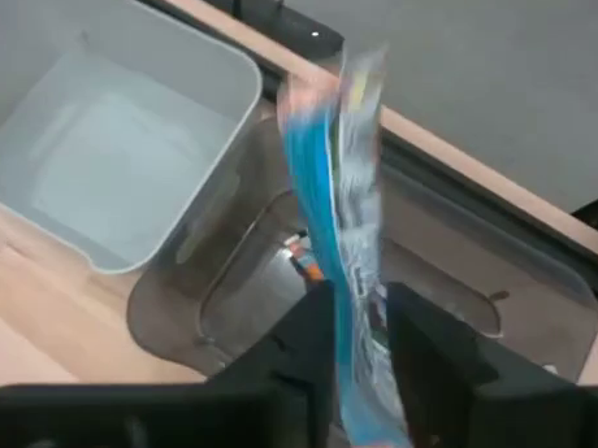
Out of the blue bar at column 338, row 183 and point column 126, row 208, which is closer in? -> The blue bar at column 338, row 183
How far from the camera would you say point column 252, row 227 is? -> 0.291m
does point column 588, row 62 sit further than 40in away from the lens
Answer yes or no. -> Yes
